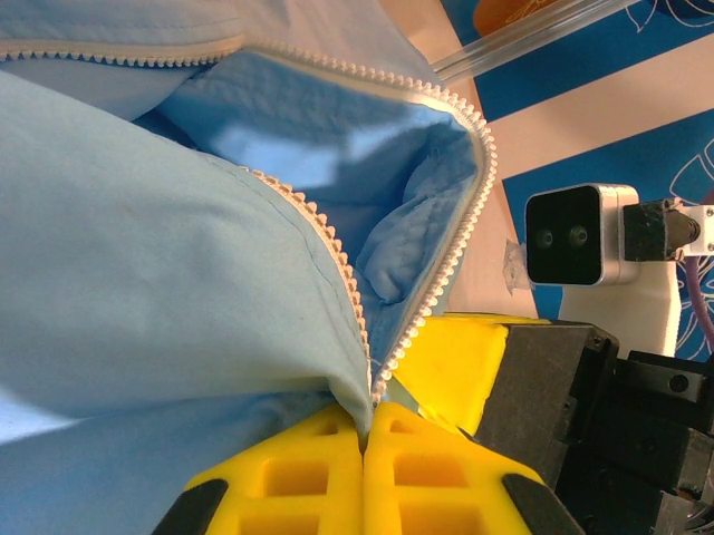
camera range to point (x=486, y=274): 29.6 inches
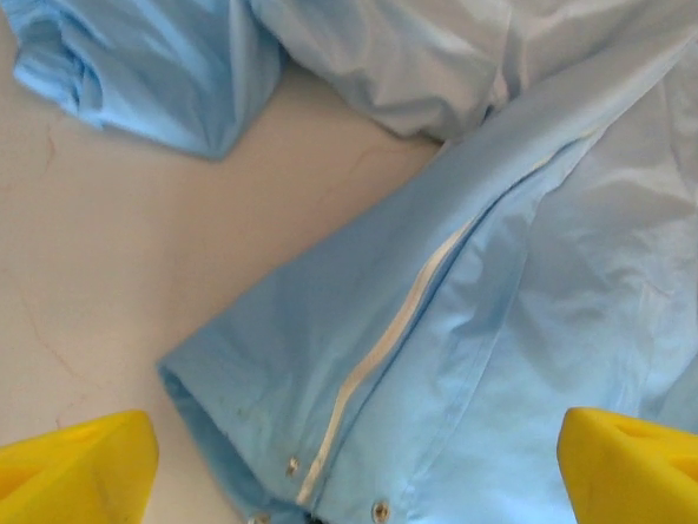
camera range to point (x=468, y=353): 11.1 inches
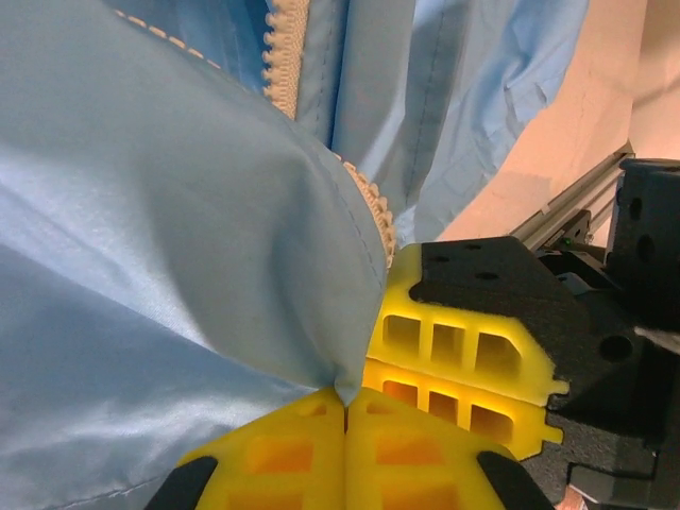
camera range to point (x=481, y=346): 3.8 inches
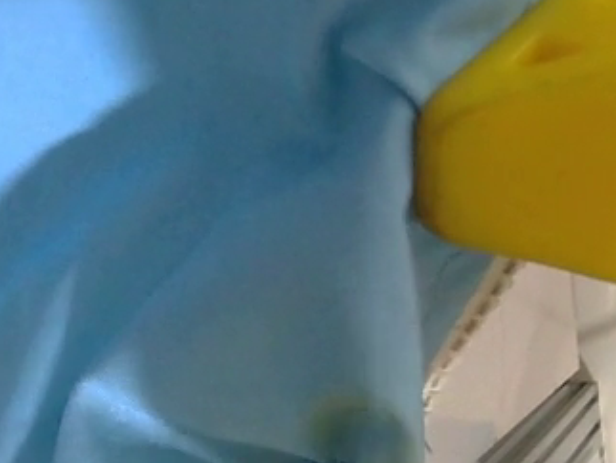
camera range to point (x=379, y=276): 3.3 inches
